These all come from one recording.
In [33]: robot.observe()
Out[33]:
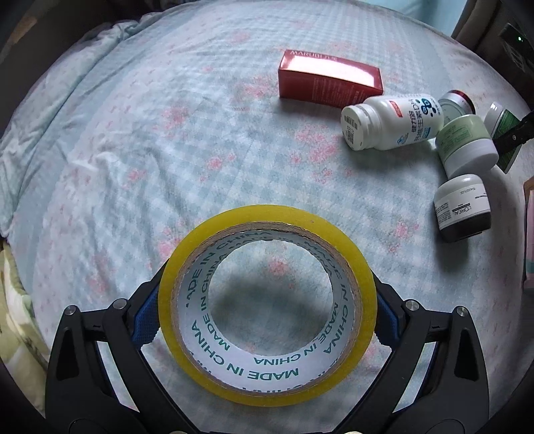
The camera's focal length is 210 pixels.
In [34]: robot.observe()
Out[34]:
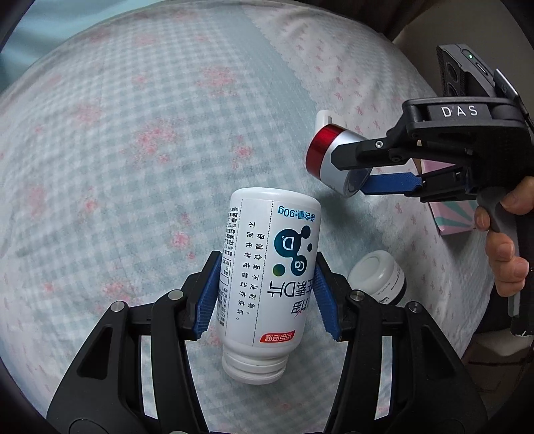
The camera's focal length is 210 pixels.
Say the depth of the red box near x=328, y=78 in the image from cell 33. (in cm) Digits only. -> 15.3
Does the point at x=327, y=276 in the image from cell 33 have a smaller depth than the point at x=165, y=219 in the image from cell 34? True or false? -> true
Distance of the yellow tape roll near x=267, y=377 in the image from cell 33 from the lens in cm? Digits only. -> 8.0
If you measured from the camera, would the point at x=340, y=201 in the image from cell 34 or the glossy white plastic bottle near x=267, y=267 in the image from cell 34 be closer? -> glossy white plastic bottle near x=267, y=267 in the image from cell 34
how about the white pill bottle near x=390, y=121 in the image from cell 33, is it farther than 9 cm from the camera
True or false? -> true
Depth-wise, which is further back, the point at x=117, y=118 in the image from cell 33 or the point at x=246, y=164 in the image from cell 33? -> point at x=117, y=118 in the image from cell 33
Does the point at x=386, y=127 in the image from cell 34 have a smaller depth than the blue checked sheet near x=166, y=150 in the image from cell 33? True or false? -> false
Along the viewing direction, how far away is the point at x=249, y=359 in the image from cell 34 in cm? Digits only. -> 8.6
